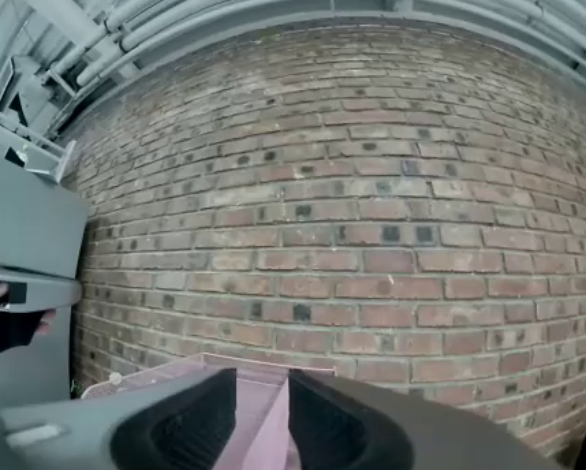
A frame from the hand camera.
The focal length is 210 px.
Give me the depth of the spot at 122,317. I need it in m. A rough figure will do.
0.48

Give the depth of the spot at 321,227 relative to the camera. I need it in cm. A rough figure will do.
48

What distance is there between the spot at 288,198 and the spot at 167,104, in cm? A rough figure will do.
80

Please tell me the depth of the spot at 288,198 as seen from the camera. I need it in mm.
519

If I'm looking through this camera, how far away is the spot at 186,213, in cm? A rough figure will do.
56

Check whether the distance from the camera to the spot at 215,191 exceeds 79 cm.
No

